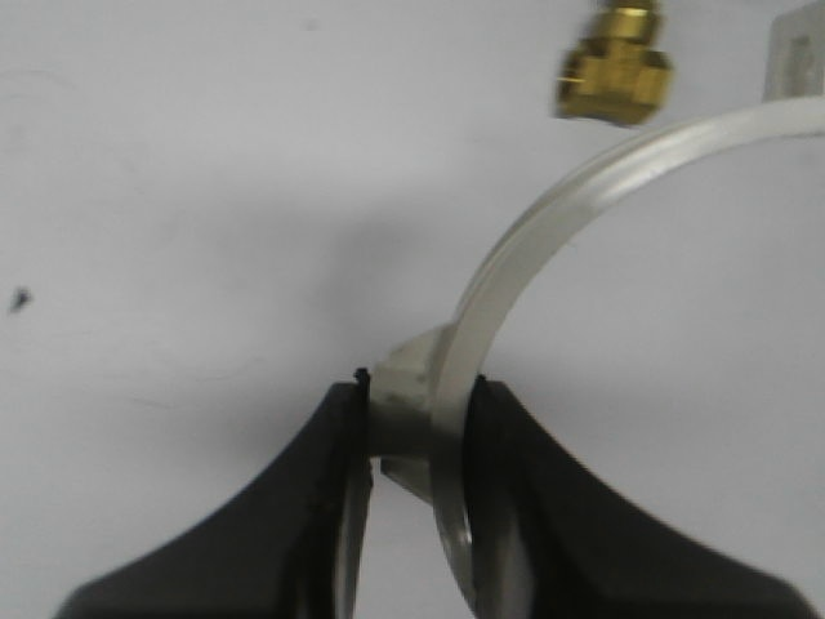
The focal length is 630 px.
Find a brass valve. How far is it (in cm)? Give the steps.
Position in the image: (614, 80)
Edges: (565, 62), (668, 62)
Apparent size = 668 - 565 = 103 px
Actual size ≈ 3.7 cm
Depth = focal length * actual size / apparent size = 630 * 3.7 / 103 = 22.6 cm
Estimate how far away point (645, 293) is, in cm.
26.0
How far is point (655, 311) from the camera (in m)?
0.260
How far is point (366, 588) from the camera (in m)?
0.247
